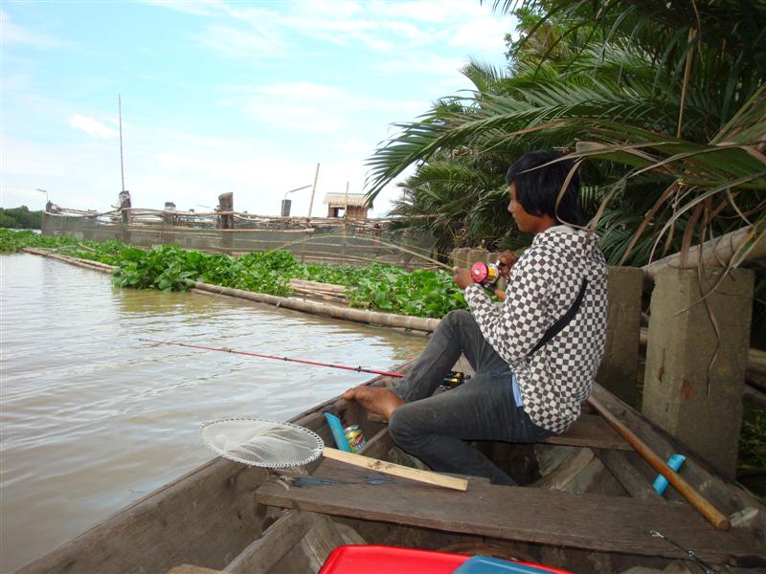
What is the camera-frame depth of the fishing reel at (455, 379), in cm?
328.3
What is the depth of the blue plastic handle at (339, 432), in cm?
264.5
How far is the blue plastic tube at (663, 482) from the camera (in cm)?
220.9
